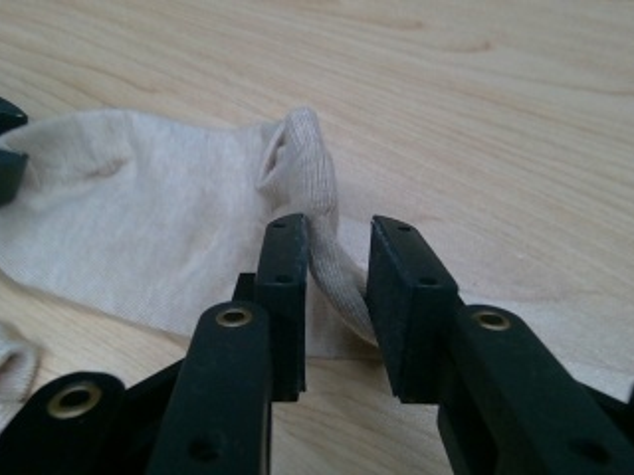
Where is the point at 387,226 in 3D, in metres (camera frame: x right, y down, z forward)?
(0.016, -0.002, 0.097)

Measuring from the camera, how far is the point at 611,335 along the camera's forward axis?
12.8 cm

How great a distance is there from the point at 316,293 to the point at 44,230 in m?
0.100

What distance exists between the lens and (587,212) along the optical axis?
0.149m

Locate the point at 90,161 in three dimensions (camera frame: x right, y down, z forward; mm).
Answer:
(-88, -30, 163)

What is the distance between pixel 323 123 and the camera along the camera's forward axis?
175mm

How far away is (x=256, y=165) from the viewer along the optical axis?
160mm

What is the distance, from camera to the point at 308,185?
11.9cm

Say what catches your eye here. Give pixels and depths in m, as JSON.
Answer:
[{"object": "ribbed cuff", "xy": [310, 161], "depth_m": 0.122}]

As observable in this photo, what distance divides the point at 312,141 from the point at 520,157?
8.5 cm

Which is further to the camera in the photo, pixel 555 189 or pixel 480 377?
pixel 555 189

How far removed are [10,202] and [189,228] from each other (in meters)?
0.069

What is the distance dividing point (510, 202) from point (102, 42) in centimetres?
20.3

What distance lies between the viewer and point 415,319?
2.97 inches

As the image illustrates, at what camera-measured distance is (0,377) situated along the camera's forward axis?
13.0cm

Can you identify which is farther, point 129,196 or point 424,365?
point 129,196

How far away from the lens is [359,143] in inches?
6.66
